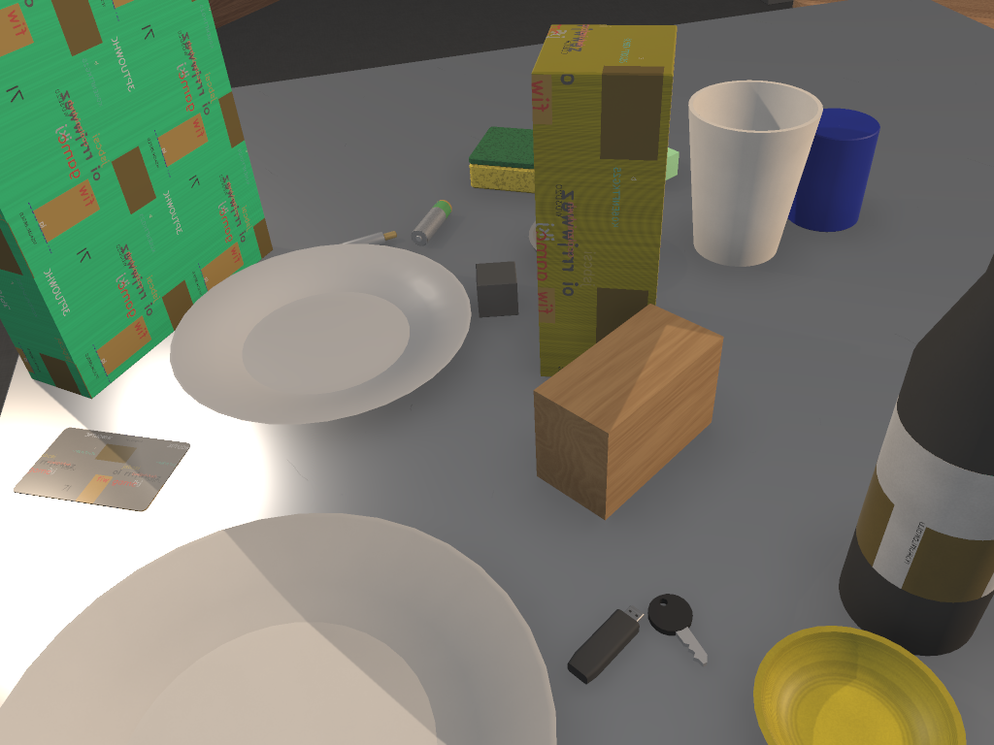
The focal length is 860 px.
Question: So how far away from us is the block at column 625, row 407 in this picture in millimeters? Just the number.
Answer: 422

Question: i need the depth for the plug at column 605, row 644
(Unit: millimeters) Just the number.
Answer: 385

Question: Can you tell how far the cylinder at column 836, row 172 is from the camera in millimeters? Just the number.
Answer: 622

